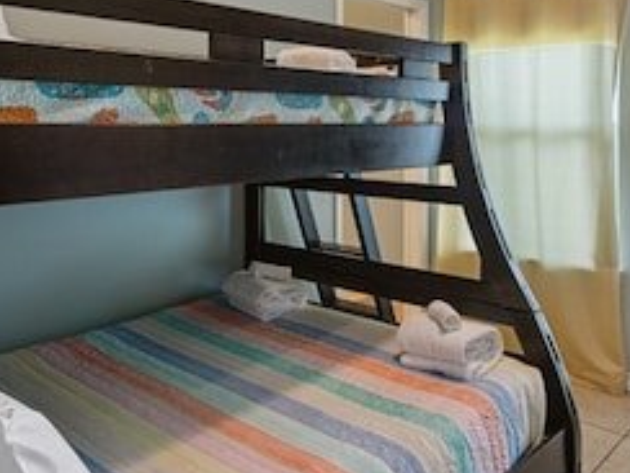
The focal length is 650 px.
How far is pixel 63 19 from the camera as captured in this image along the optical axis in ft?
6.59

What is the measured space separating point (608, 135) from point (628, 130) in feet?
0.36

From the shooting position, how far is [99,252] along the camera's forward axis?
2.30m

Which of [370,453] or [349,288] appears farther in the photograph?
[349,288]

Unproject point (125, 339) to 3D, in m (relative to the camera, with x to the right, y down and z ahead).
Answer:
(-0.60, 0.31, 2.13)

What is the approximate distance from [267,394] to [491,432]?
562 millimetres

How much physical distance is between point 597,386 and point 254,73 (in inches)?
103

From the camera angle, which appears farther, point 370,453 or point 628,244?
point 628,244

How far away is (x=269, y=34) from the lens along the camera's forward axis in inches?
53.0

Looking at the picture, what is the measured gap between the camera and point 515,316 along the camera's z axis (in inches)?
76.7

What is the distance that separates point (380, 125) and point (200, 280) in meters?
1.25

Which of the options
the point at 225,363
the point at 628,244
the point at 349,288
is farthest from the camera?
the point at 628,244

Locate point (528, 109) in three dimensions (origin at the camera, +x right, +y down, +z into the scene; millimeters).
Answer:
(1065, -649, 3159)

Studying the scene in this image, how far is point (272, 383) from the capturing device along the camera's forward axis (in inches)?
70.4

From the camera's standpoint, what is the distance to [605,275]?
121 inches

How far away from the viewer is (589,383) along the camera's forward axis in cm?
323

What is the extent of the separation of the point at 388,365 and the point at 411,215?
1.96m

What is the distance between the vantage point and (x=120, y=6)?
110 cm

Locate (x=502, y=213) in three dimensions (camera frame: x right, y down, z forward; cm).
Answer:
(97, -14, 334)

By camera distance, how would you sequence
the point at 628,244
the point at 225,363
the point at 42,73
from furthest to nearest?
the point at 628,244 > the point at 225,363 > the point at 42,73

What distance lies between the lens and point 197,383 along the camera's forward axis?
1787 millimetres

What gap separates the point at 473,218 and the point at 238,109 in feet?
3.02

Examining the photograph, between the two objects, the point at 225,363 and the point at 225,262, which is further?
the point at 225,262
